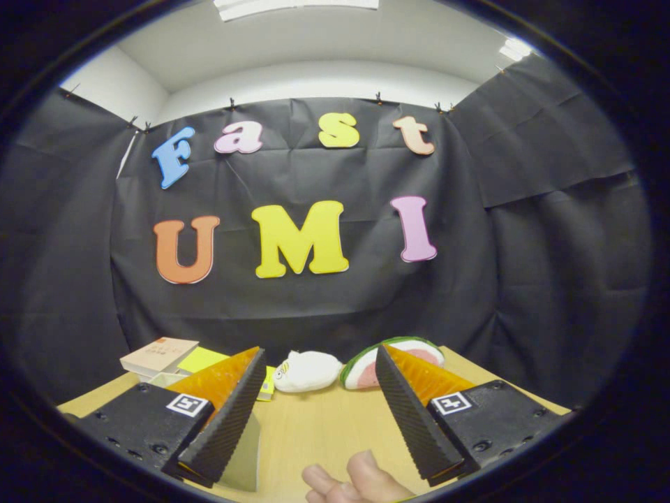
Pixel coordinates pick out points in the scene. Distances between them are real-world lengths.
How far is it from pixel [357, 249] over to pixel [289, 101]?
Answer: about 914 mm
In this picture, how far from the camera is pixel [329, 151]?
Answer: about 875 mm
Tell me the distance from the camera to pixel [490, 148].
Answer: about 731 mm
From the camera, how far is pixel [278, 269]?
Answer: about 796 mm
Please compute the straight-line distance between pixel [490, 148] and pixel [329, 151].
Answer: about 759 mm
Compute the depth of pixel [289, 101] in camera coordinates.
Answer: about 873 mm
Please report the distance between the lens and pixel [357, 249].
Answer: about 840 mm
Looking at this photo, what's the depth of pixel [371, 327]?
Answer: about 809 mm
